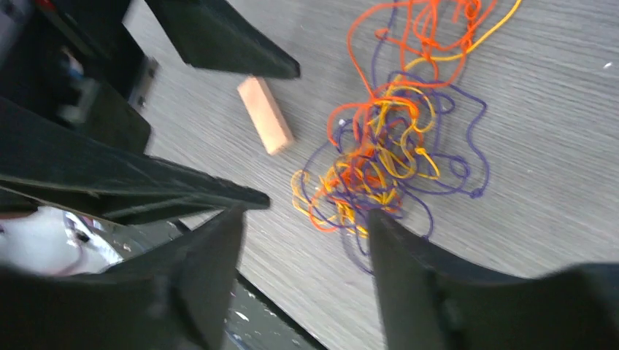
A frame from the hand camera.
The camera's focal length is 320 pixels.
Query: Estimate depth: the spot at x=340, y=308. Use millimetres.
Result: Roughly 281 mm
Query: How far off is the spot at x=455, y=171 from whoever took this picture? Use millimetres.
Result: Roughly 228 mm
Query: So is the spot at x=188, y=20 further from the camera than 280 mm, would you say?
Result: Nope
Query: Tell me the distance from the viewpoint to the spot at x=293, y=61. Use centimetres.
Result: Roughly 18.8 cm
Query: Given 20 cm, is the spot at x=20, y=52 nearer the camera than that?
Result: Yep
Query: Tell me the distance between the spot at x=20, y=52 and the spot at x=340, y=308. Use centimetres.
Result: Roughly 26.9 cm
